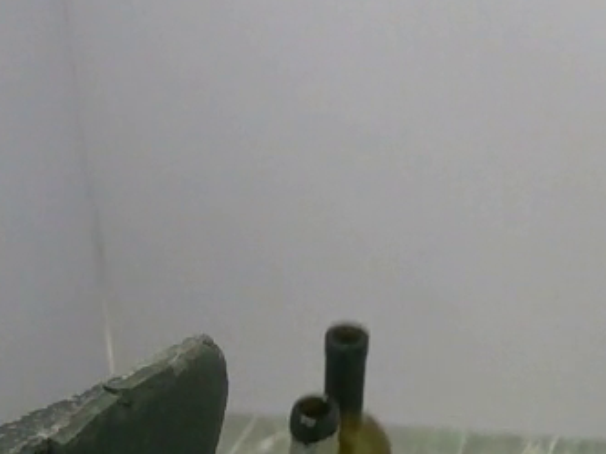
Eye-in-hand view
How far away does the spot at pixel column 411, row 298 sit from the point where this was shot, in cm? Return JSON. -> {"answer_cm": 80}
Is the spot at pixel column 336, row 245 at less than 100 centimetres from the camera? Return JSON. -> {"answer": true}
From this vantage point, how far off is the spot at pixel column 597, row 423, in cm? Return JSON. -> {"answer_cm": 83}
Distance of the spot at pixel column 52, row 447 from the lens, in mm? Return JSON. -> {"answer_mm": 100}
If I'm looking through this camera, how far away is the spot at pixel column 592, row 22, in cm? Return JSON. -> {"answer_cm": 64}
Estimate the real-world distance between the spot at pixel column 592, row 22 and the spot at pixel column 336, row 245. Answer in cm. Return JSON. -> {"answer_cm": 32}
